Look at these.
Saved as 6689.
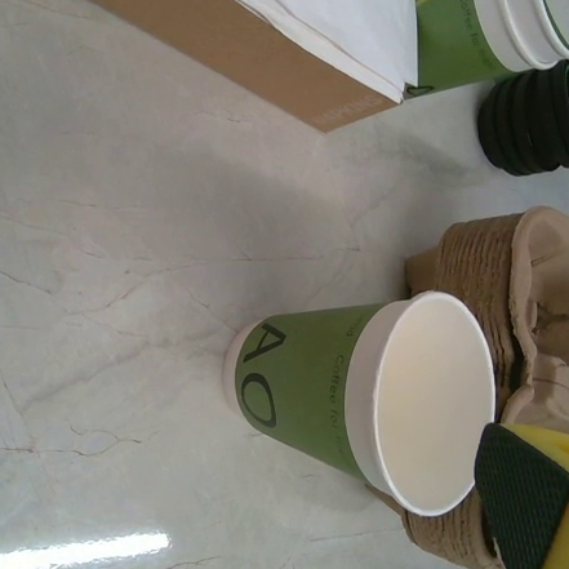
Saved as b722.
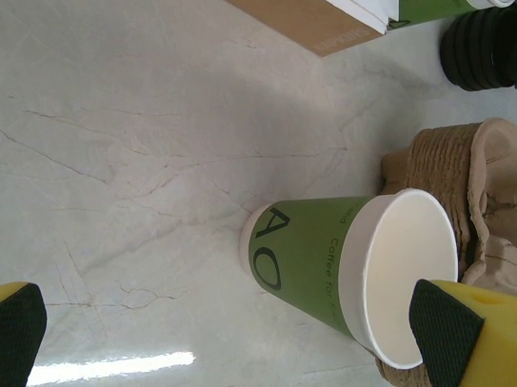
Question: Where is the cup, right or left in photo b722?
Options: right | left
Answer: right

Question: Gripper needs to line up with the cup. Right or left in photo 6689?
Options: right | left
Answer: right

